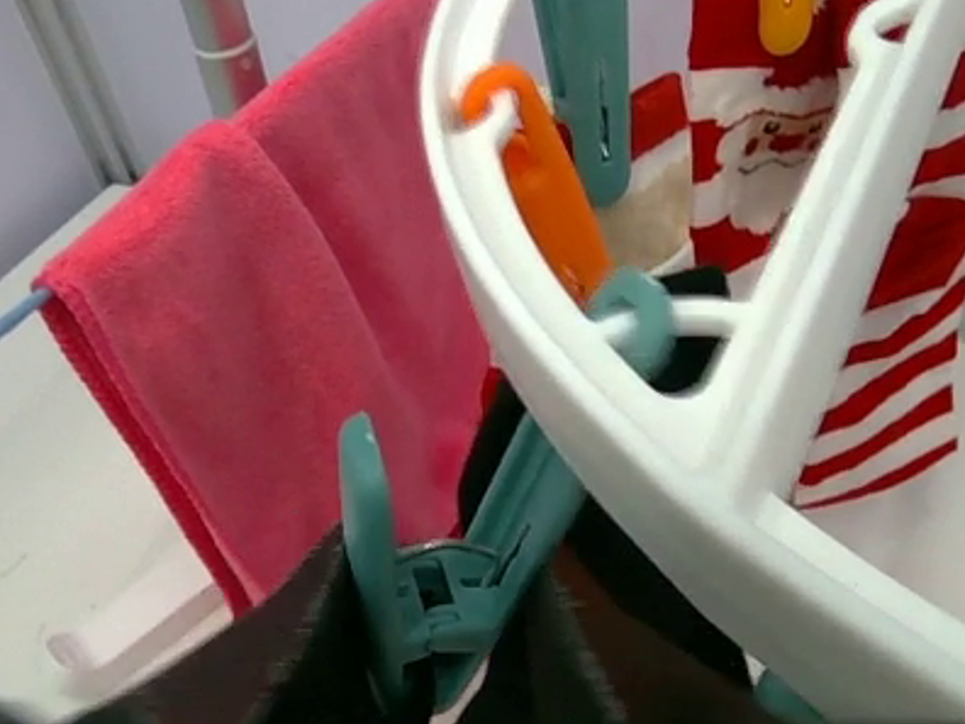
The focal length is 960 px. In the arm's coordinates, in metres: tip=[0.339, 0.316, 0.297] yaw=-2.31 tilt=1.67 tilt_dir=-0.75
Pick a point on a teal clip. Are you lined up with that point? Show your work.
Teal clip: pixel (459, 564)
Where the gripper would land, going straight down: below the image
Offset right in the image: about 0.005 m
Offset up in the image: about -0.012 m (measured parallel to the ground, though from here the point appears above the landing spot)
Image right, in the arm's axes = (cos(yaw), sin(yaw)) = (cos(-2.31), sin(-2.31)) = (-0.674, -0.739)
Image up, in the arm's axes = (-sin(yaw), cos(yaw)) = (0.739, -0.674)
Move = offset right * image right + offset up * image up = 0.005 * (-0.674, -0.739) + (-0.012) * (0.739, -0.674) = (-0.012, 0.004) m
New position = tip + move = (0.339, 0.316) + (-0.012, 0.004) = (0.327, 0.320) m
Distance to move = sqrt((-0.012)^2 + 0.004^2) = 0.013 m
Lined up (within 0.02 m)? 0.013 < 0.02, so yes
